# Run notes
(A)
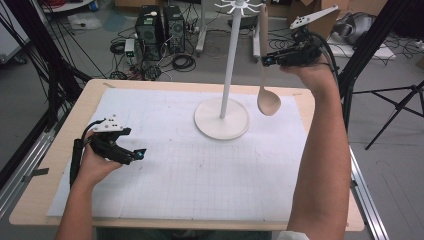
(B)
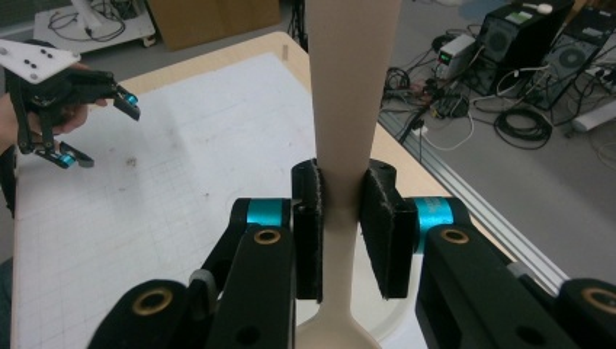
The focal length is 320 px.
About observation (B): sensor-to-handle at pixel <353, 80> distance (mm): 71
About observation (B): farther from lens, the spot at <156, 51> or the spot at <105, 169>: spot at <156, 51>
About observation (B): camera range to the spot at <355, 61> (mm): 67
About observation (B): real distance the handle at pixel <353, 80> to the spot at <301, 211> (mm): 32
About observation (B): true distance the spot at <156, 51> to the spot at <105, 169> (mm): 1712
